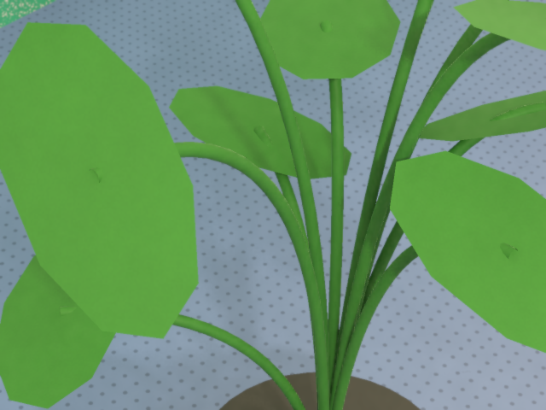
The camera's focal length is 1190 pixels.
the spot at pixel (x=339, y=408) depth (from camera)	16.7 in
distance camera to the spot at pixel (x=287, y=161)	16.7 in
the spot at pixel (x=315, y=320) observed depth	15.4 in
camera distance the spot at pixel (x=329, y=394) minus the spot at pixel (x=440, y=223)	3.9 in
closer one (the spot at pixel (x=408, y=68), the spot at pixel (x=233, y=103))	the spot at pixel (x=408, y=68)
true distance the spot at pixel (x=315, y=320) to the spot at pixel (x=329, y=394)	1.8 in
